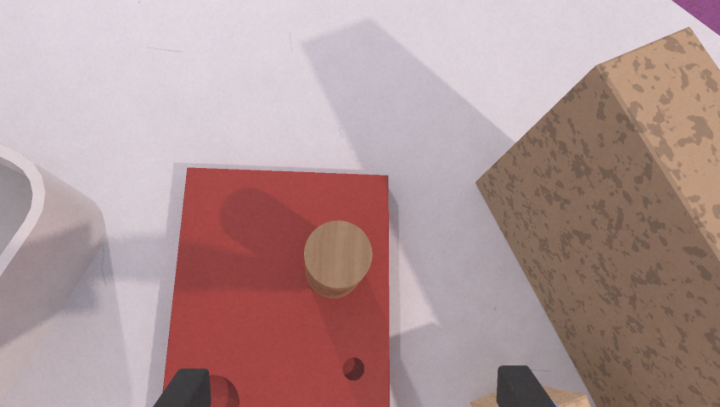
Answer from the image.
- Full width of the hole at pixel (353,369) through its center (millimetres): 8
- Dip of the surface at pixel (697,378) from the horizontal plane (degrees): 90
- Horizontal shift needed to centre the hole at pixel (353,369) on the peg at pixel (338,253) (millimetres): 38
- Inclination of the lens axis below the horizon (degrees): 74
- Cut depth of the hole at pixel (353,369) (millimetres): 5
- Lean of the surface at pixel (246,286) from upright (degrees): 90
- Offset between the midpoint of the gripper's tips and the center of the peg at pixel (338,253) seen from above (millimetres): 37
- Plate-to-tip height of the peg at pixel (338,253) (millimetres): 40
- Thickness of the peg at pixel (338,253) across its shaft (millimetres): 22
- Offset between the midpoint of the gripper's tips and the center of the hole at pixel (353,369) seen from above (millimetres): 5
